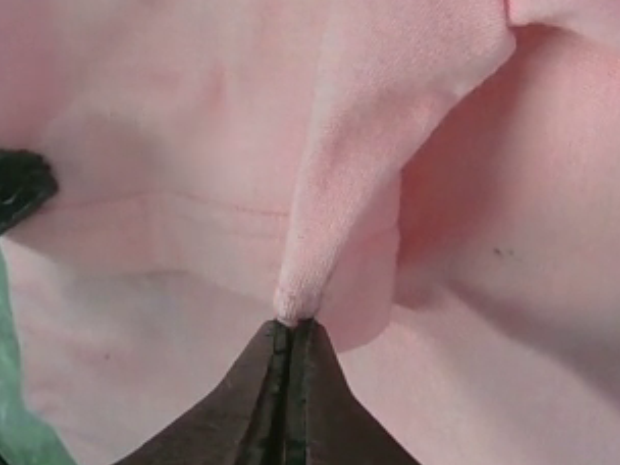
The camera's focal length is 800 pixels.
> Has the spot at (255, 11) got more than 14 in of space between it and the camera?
No.
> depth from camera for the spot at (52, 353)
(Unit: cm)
32.3 cm.
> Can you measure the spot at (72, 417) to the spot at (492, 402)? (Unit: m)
0.223 m.
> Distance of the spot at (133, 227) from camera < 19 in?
Yes.
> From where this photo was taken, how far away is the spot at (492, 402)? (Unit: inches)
6.5 in.
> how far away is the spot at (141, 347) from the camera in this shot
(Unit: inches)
10.6 in.
